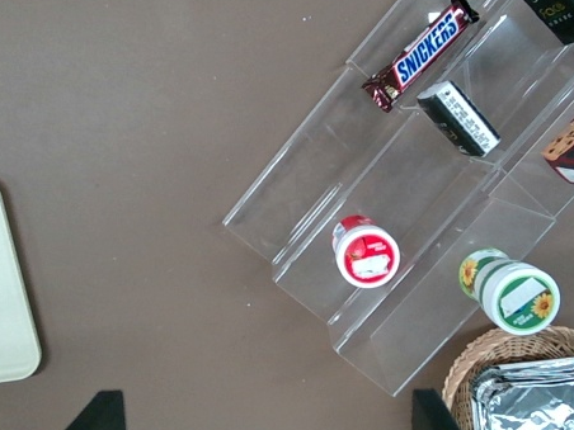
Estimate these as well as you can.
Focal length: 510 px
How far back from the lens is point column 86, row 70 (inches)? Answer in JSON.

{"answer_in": 22.9}

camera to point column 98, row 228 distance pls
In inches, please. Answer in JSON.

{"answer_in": 24.2}

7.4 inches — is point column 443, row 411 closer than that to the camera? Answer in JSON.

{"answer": true}

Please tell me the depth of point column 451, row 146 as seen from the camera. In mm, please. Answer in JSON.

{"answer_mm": 587}

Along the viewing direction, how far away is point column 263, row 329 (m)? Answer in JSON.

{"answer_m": 0.635}

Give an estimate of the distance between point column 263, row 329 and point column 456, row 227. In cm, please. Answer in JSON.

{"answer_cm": 27.4}

